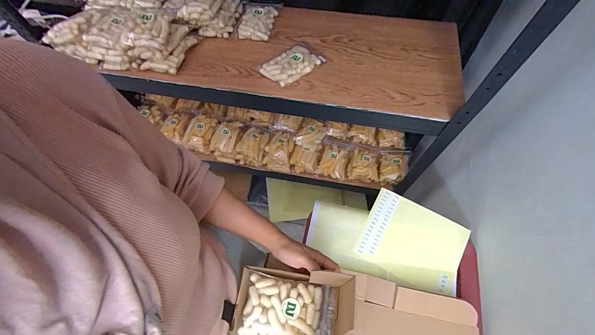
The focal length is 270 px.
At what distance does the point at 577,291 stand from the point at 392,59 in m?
0.503

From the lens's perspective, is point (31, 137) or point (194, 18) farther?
point (194, 18)

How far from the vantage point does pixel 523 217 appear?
46.3 cm

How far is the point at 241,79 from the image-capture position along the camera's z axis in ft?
1.917

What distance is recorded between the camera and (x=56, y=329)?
159 mm

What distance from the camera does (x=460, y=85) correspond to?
0.571 m

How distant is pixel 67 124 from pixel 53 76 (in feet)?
0.125

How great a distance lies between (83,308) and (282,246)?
285 millimetres

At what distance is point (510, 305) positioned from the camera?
456 millimetres

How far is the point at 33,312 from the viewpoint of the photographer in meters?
0.150

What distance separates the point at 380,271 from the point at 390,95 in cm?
37.2

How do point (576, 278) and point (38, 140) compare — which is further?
point (576, 278)

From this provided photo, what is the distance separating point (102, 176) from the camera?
0.197 metres

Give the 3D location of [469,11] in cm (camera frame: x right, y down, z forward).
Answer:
(40.0, -36.5, 62.3)

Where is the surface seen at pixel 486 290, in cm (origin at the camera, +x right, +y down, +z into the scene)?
(36.7, 24.0, 51.9)

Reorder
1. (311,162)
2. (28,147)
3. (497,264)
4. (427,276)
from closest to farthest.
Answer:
(28,147) < (497,264) < (427,276) < (311,162)

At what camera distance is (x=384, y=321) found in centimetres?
52.0

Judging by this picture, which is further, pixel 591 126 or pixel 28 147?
pixel 591 126

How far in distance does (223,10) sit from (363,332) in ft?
2.435

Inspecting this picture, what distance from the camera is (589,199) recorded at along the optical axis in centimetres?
35.3

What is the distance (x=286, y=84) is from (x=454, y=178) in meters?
0.535

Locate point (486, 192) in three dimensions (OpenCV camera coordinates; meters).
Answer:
(0.413, 0.055, 0.582)

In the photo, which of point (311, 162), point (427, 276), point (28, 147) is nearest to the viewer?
point (28, 147)
